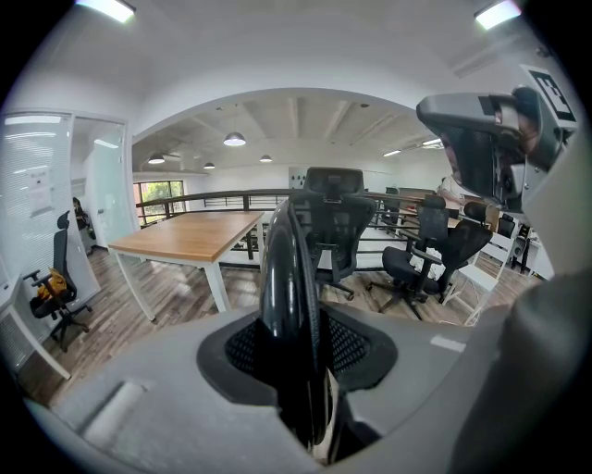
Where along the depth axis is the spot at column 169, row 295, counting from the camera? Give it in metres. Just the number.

1.156

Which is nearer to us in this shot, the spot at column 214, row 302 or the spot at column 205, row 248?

spot at column 205, row 248

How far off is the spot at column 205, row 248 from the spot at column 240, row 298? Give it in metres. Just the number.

0.911

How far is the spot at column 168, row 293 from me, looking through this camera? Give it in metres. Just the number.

1.190

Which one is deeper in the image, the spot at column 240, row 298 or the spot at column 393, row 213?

spot at column 393, row 213

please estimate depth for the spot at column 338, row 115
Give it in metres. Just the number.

3.768

